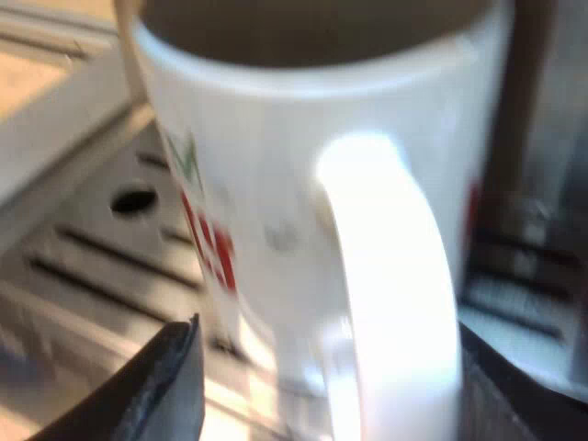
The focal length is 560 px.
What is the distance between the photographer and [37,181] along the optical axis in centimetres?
25.5

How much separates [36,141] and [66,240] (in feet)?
0.272

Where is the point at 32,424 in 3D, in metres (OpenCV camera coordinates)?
(-0.088, 0.063, 0.184)

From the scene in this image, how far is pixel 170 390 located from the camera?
0.103 meters

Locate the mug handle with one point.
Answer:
[395, 276]

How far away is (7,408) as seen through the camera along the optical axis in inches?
7.46

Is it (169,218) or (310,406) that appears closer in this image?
(310,406)

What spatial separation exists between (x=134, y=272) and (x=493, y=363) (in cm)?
14.6

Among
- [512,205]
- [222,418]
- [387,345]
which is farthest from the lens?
[512,205]

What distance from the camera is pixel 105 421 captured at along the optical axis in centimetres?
8.4

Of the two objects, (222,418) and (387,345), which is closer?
(387,345)

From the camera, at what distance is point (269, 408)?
0.537 feet

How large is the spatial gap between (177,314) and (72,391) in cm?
3.9

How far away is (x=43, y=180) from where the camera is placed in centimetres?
25.5

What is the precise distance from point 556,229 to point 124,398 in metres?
0.167

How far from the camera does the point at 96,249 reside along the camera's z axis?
214mm

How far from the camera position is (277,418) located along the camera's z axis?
16.1 cm

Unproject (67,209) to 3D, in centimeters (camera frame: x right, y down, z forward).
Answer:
(-9.7, -0.9, 23.4)
